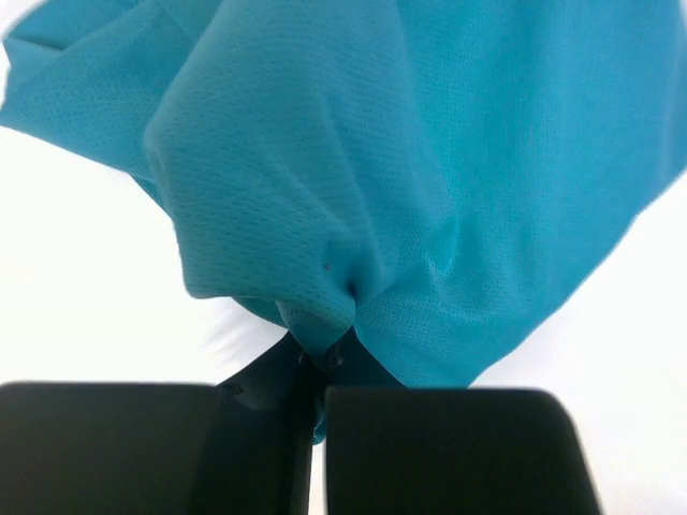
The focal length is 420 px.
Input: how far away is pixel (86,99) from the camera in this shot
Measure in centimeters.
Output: The camera is 13.2 centimeters from pixel (86,99).
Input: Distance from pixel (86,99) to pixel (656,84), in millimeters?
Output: Roughly 225 millimeters.
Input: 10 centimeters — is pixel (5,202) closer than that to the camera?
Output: no
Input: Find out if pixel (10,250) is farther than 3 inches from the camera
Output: yes
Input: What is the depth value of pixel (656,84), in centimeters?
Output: About 18.2 centimeters from the camera.
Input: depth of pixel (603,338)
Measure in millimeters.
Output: I'd estimate 245 millimeters.
